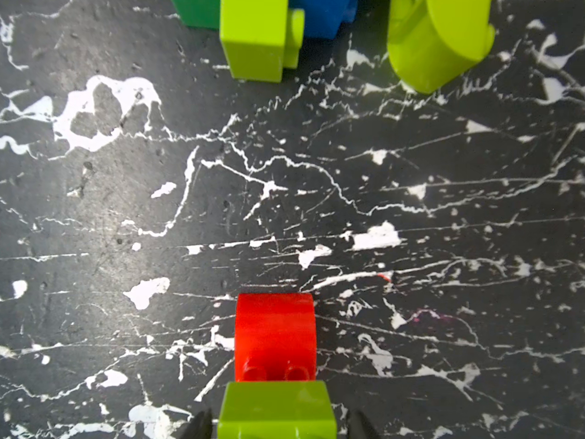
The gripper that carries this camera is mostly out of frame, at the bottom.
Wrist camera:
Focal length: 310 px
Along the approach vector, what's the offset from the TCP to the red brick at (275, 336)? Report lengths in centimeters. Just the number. 2.5
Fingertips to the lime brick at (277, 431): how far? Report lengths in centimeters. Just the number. 1.8
